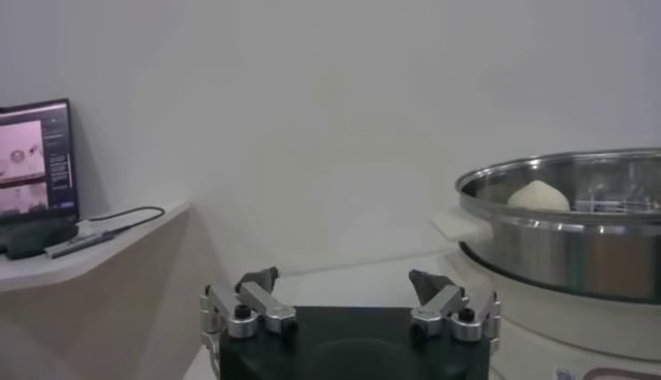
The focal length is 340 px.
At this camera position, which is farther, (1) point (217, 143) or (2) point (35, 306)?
(2) point (35, 306)

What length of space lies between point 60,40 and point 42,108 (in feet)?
0.485

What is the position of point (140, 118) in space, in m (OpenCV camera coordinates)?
(-0.402, -0.164, 0.717)

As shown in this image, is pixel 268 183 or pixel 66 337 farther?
pixel 66 337

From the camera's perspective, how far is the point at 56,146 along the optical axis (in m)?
0.716

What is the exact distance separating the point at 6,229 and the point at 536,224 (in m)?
0.931

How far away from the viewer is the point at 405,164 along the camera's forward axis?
0.700 meters

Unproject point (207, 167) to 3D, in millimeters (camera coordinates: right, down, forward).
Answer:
(-263, -59, 724)

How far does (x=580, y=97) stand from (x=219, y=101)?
72.7 cm

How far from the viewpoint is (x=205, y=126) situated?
2.333 feet

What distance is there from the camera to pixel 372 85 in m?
0.680

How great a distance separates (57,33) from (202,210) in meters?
0.471

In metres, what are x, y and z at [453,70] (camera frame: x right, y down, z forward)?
(0.243, -0.246, 0.669)

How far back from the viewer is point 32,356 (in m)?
0.821

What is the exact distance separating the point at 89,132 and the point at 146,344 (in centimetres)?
49.9

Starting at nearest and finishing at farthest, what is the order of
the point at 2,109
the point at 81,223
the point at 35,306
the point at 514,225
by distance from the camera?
the point at 514,225 < the point at 81,223 < the point at 2,109 < the point at 35,306

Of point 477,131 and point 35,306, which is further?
point 35,306

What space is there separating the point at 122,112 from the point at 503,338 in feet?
2.603

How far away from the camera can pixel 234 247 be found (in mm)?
748

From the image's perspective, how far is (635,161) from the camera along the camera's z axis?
0.447 metres

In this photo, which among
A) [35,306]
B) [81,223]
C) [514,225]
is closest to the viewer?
[514,225]

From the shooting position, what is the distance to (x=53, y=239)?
50.5cm

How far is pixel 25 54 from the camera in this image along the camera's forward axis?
0.714 metres
